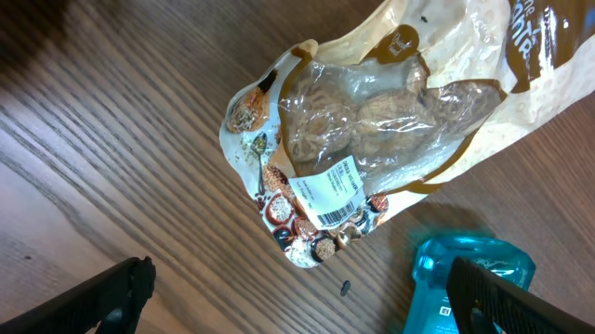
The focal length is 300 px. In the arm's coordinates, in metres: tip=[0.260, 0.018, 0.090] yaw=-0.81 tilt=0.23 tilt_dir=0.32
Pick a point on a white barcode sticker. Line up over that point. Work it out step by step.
White barcode sticker: pixel (329, 191)
Spot straight below the gripper: (282, 190)
Error right in the image: about 0.026 m
Error up in the image: about 0.001 m
Image right, in the arm's axes = (cos(yaw), sin(yaw)) = (cos(-0.81), sin(-0.81)) = (0.689, -0.724)
Image up, in the arm's axes = (-sin(yaw), cos(yaw)) = (0.724, 0.689)
Move = error right * image right + error up * image up = 0.026 * (0.689, -0.724) + 0.001 * (0.724, 0.689) = (0.019, -0.018) m
New position = tip + move = (0.260, 0.018) + (0.019, -0.018) = (0.279, 0.000) m
Length of the move = sqrt(0.019^2 + (-0.018)^2) = 0.026 m
Lined up before the move (within 0.02 m)? 0.026 >= 0.02, so no
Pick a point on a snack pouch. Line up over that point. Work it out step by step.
Snack pouch: pixel (383, 107)
Spot straight below the gripper: (282, 190)
Error right in the image: about 0.050 m
Error up in the image: about 0.049 m
Image right, in the arm's axes = (cos(yaw), sin(yaw)) = (cos(-0.81), sin(-0.81)) = (0.689, -0.724)
Image up, in the arm's axes = (-sin(yaw), cos(yaw)) = (0.724, 0.689)
Move = error right * image right + error up * image up = 0.050 * (0.689, -0.724) + 0.049 * (0.724, 0.689) = (0.070, -0.002) m
New position = tip + move = (0.260, 0.018) + (0.070, -0.002) = (0.330, 0.016) m
Length of the move = sqrt(0.070^2 + (-0.002)^2) = 0.070 m
Lined up before the move (within 0.02 m)? 0.070 >= 0.02, so no
